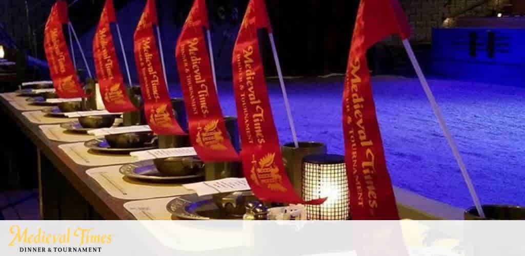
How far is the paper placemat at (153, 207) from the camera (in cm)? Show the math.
Edges: (123, 206), (176, 197)
True size ~ 12.4 cm
Size in the image = sqrt((176 - 123)**2 + (206 - 197)**2) = 54 px
Focal length ~ 750 px
Depth = focal length * true size / size in the image = 750 * 12.4 / 54 = 172.2 cm
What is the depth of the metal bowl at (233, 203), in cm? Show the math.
Edges: (216, 205), (259, 201)
True size ~ 9.5 cm
Size in the image = sqrt((259 - 216)**2 + (205 - 201)**2) = 43 px
Depth = focal length * true size / size in the image = 750 * 9.5 / 43 = 165.7 cm
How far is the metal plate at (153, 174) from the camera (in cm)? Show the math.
Edges: (119, 168), (203, 175)
True size ~ 23.9 cm
Size in the image = sqrt((203 - 119)**2 + (175 - 168)**2) = 84 px
Depth = focal length * true size / size in the image = 750 * 23.9 / 84 = 213.4 cm
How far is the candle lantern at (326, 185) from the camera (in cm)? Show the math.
Edges: (325, 153), (325, 220)
True size ~ 13.2 cm
Size in the image = 220 - 153 = 67 px
Depth = focal length * true size / size in the image = 750 * 13.2 / 67 = 147.8 cm
